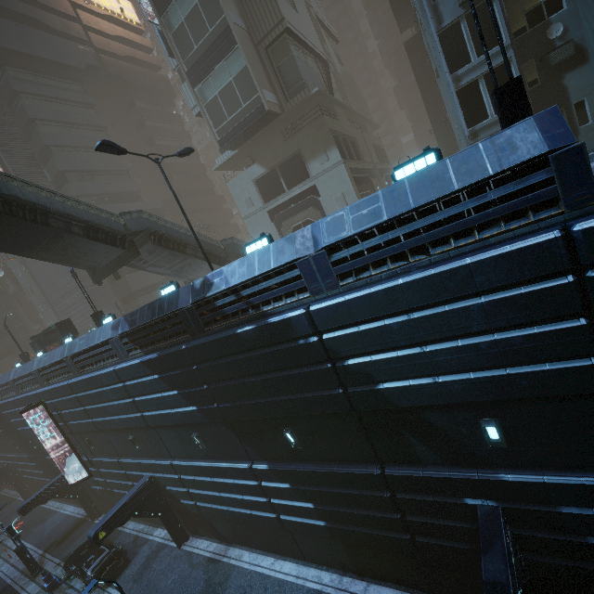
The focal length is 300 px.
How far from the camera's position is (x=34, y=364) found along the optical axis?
21.8 metres

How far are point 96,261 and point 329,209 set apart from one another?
1869 cm

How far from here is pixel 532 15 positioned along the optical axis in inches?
601

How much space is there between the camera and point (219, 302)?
427 inches

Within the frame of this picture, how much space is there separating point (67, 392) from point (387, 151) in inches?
3060

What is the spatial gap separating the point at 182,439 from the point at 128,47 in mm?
58932

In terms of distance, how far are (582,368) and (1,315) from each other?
67.5m

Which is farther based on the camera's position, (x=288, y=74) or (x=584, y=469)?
(x=288, y=74)

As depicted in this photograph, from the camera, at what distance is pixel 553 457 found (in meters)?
7.34

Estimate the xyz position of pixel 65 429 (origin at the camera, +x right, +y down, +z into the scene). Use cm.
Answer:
(-1678, 958, 2152)

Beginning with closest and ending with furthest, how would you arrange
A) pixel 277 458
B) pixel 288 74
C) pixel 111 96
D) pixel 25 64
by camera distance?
1. pixel 277 458
2. pixel 288 74
3. pixel 25 64
4. pixel 111 96

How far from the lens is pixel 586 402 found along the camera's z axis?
21.7 ft

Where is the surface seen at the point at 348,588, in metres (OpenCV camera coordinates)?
(2.14, 12.15, 12.36)

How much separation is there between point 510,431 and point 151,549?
74.3 ft

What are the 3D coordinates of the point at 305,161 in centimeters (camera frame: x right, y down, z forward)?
(79, -1212, 2666)

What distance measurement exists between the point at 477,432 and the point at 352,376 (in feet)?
11.7

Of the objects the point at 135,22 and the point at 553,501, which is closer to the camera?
the point at 553,501

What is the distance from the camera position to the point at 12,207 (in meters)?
12.6

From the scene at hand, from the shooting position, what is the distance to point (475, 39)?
15391 millimetres

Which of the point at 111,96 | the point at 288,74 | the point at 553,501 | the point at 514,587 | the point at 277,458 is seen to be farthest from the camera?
the point at 111,96

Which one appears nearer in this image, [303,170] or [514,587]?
[514,587]

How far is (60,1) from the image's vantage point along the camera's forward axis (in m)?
38.3

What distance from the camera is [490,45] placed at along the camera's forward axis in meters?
15.2
